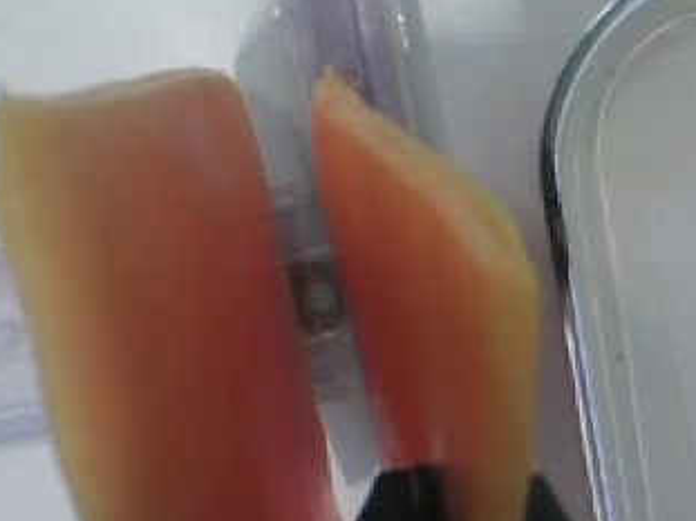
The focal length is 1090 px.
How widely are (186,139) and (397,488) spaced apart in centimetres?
4.8

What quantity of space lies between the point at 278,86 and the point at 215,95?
25 millimetres

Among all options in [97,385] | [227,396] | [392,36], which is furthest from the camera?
[392,36]

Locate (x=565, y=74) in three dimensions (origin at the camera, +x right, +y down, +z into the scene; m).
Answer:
(0.035, -0.030, 0.173)

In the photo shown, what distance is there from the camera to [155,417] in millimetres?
104

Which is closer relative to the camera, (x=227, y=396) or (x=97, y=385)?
(x=97, y=385)

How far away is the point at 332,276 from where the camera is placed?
18.5 cm

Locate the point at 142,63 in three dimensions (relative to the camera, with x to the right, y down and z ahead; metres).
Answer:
(-0.033, -0.032, 0.181)

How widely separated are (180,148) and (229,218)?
0.70 inches

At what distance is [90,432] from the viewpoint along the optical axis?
9.5 centimetres

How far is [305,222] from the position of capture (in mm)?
184

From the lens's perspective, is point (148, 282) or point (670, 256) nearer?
point (148, 282)

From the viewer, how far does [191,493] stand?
11.0cm

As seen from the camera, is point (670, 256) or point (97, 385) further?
point (670, 256)

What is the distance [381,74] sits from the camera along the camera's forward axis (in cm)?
17.6

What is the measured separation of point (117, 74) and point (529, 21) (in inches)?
2.62

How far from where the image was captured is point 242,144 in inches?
6.42

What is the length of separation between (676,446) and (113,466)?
0.413 ft

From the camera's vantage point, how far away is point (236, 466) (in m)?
0.13

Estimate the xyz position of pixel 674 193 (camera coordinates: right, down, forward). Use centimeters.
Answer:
(5.5, -1.1, 18.0)

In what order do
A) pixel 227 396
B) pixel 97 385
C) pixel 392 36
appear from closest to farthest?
pixel 97 385 < pixel 227 396 < pixel 392 36

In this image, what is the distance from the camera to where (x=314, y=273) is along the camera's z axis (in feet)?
0.61

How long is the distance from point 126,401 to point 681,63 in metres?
0.11
